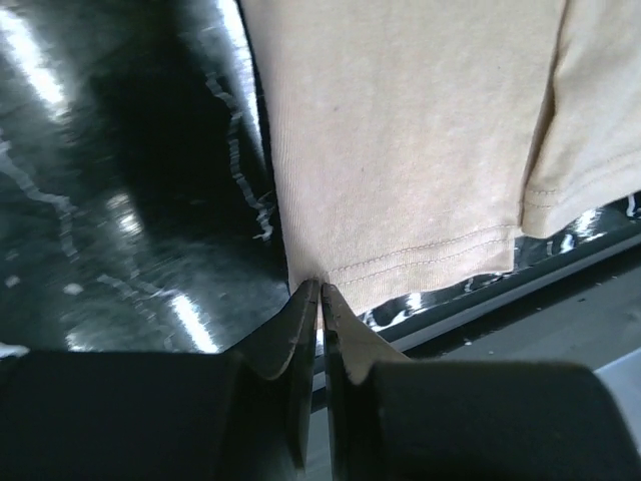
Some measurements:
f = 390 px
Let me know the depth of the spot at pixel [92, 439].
2.9 cm

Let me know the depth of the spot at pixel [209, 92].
10.2 cm

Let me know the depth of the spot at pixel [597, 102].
14.1 cm

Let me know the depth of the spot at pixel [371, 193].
13.3 cm

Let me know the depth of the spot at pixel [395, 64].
11.1 cm

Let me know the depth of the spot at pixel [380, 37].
10.5 cm

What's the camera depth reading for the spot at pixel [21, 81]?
8.7 cm

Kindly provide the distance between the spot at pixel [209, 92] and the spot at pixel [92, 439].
9.2 cm

